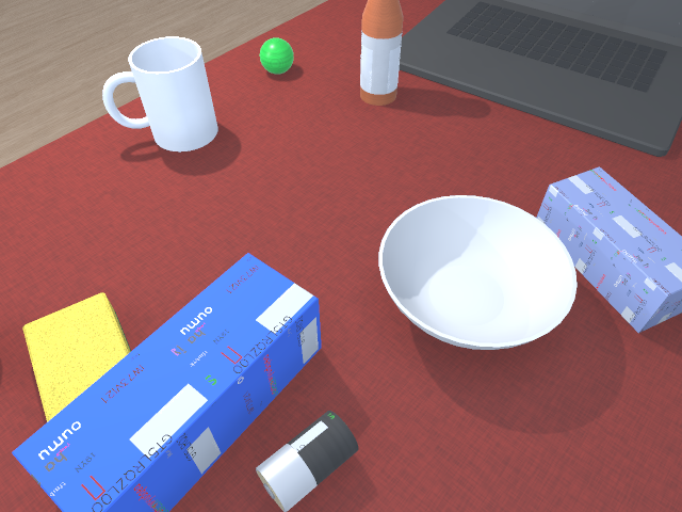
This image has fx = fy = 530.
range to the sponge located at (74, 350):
39.2 cm
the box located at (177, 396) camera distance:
32.6 cm
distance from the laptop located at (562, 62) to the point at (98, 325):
61.6 cm
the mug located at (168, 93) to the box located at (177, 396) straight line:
32.8 cm
